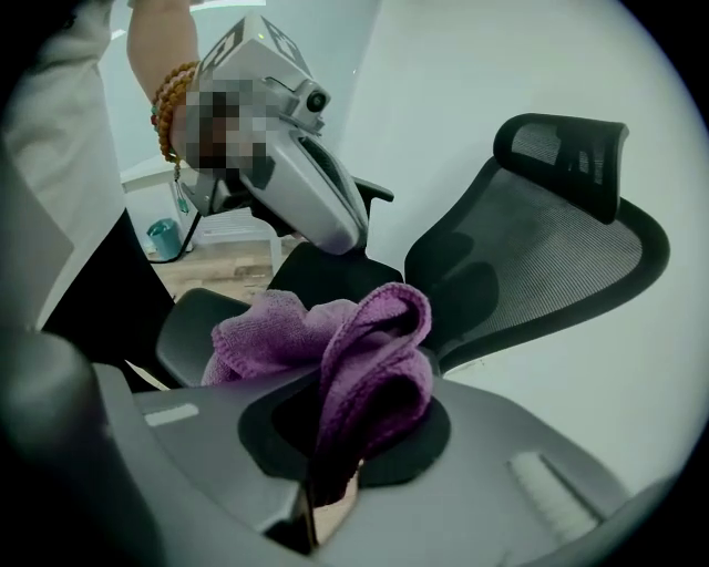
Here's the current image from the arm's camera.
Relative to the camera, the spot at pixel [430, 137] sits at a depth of 66.2 cm.
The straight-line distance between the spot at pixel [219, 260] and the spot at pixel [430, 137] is 166.6 cm.
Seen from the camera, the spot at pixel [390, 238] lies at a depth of 105.5 cm.
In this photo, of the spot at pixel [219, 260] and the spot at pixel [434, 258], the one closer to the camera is the spot at pixel [434, 258].
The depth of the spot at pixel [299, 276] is 54.5 cm.
